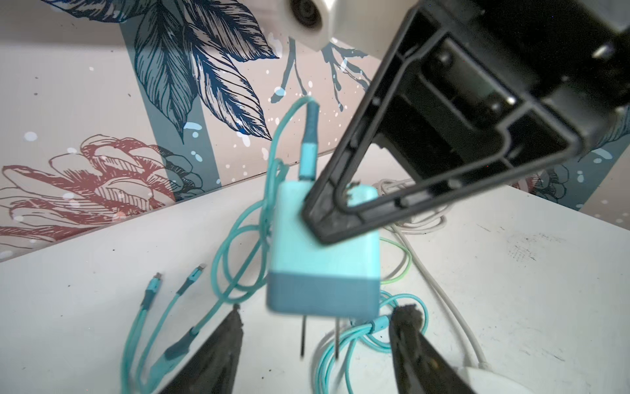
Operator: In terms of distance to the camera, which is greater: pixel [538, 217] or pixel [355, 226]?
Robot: pixel [538, 217]
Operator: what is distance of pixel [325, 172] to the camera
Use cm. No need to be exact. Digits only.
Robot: 8
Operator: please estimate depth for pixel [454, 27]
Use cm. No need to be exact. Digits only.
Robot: 8
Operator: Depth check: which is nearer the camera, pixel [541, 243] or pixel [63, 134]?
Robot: pixel [63, 134]
